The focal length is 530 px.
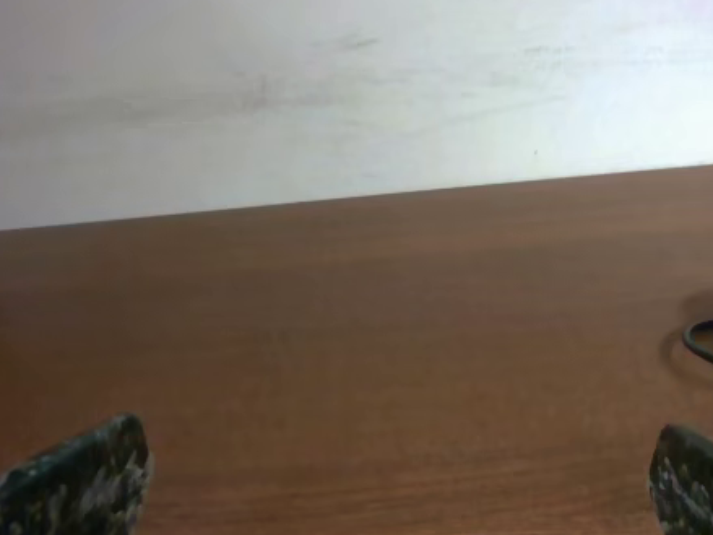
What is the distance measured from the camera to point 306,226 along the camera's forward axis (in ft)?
1.923

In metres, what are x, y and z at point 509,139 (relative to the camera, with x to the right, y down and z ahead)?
(0.176, -0.148, 0.590)

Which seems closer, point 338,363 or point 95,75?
point 338,363

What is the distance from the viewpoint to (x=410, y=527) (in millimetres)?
263

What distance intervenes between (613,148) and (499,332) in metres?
0.335

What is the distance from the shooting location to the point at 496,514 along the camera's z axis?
0.851 feet

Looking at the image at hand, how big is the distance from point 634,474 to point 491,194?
0.378 metres

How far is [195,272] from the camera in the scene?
533 mm

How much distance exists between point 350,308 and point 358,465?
6.23 inches

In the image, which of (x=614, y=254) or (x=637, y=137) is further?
(x=637, y=137)

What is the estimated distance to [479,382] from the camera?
340 mm

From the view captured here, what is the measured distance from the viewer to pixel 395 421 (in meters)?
0.324

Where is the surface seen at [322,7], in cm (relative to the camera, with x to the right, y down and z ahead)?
(-3.4, -26.8, 54.5)

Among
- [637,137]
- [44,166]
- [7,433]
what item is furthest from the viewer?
[44,166]

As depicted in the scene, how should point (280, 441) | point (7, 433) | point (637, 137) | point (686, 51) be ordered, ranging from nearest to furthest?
1. point (280, 441)
2. point (7, 433)
3. point (686, 51)
4. point (637, 137)

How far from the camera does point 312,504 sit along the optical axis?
11.23 inches

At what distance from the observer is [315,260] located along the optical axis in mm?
516

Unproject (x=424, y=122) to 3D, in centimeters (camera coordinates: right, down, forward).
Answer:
(7.8, -16.4, 59.1)

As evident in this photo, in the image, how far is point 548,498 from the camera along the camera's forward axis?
0.858 ft

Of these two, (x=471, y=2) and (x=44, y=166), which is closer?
(x=471, y=2)

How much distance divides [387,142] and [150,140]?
0.275m

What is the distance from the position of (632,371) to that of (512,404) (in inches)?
3.29

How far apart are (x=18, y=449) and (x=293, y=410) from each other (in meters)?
0.176
